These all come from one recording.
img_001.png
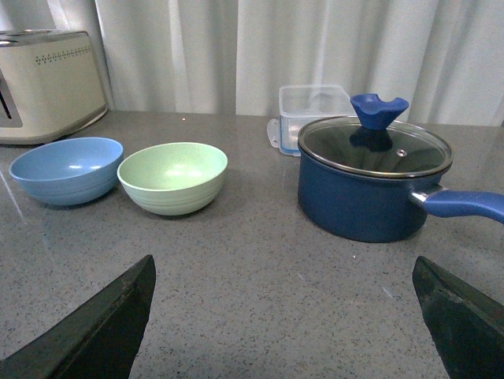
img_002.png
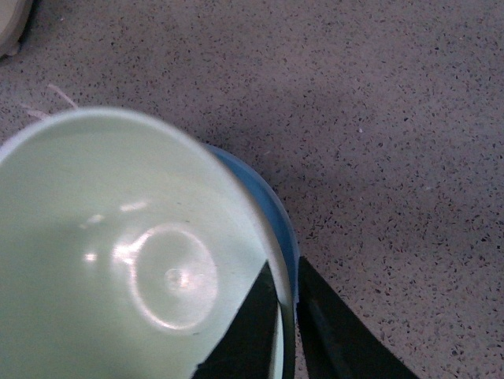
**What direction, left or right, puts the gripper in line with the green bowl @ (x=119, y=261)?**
left

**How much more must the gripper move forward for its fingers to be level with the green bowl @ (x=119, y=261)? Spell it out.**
four centimetres

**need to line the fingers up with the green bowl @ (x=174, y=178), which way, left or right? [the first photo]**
left

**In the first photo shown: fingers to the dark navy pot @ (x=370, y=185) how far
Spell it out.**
twenty-three centimetres

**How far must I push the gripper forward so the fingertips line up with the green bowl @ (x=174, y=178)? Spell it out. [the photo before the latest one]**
thirty-two centimetres

